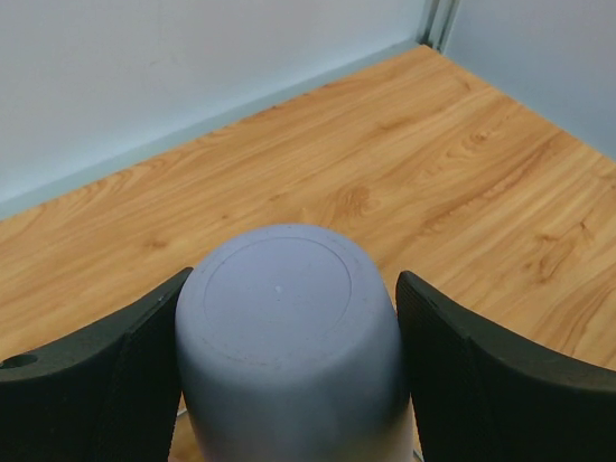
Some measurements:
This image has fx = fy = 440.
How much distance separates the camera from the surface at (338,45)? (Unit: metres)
0.489 metres

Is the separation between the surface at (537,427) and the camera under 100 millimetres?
Yes

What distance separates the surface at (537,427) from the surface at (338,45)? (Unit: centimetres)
48.7 centimetres

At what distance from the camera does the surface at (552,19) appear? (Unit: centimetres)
45.7 centimetres

